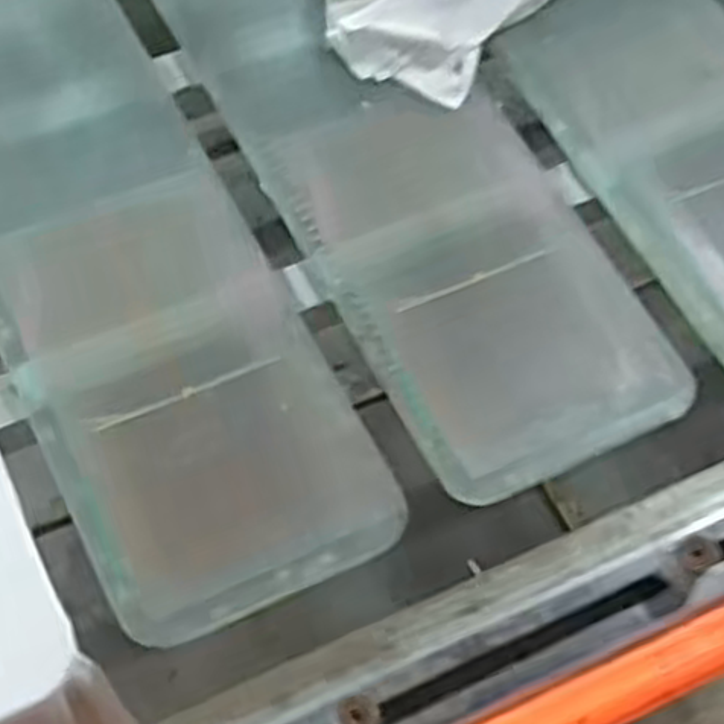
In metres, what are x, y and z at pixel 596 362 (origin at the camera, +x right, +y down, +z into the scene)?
(0.164, 0.002, 0.805)

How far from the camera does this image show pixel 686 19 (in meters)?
0.982

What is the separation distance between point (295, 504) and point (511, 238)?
0.263m

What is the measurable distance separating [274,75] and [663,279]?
0.338 m

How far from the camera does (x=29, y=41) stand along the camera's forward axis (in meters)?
0.898

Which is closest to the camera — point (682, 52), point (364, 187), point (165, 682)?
point (364, 187)

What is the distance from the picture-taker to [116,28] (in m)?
0.923

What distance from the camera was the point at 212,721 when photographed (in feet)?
2.171

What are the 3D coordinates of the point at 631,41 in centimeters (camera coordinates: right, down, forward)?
(21.6, -25.5, 95.3)

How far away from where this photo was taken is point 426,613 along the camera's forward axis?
27.76 inches

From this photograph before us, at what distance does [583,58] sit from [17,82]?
17.56 inches

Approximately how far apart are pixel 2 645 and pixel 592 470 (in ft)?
3.297

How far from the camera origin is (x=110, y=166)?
85.0cm

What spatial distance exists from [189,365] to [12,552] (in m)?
0.176

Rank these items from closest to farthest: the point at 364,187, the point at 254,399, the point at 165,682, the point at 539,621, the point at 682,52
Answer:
the point at 539,621 → the point at 254,399 → the point at 364,187 → the point at 682,52 → the point at 165,682

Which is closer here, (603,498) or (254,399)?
(254,399)

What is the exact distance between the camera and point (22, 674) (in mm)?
660

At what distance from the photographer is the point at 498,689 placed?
65.4cm

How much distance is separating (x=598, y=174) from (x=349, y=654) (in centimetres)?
42.7

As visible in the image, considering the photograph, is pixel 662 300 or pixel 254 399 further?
pixel 662 300

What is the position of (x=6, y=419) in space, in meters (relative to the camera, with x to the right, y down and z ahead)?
(-0.240, 0.039, 0.744)

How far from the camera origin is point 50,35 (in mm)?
903

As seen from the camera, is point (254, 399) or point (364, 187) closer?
point (254, 399)
